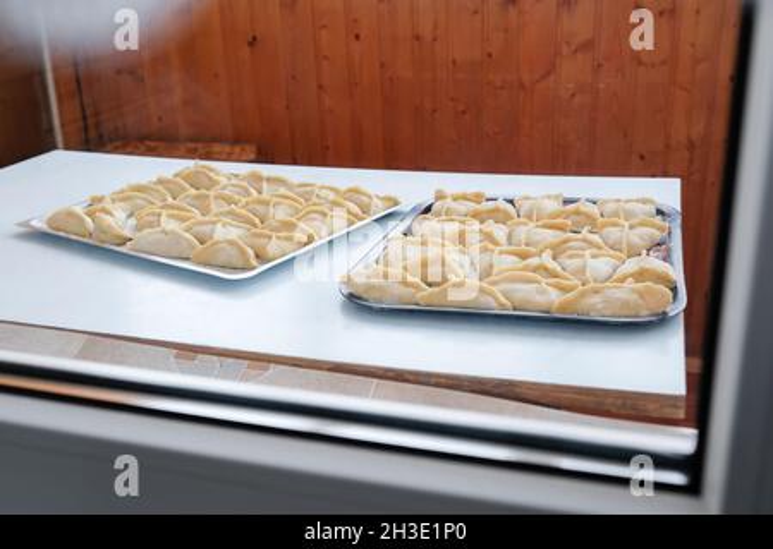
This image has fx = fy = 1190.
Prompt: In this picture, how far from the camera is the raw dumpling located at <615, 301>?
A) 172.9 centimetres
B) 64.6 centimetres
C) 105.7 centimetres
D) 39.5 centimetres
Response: C

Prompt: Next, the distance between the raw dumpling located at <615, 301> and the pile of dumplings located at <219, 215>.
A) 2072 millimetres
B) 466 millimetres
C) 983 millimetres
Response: B

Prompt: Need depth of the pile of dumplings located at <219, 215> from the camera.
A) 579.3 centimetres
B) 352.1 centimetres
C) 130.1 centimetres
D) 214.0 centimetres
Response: C

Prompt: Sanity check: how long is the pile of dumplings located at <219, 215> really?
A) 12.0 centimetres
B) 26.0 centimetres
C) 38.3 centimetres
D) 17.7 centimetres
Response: C

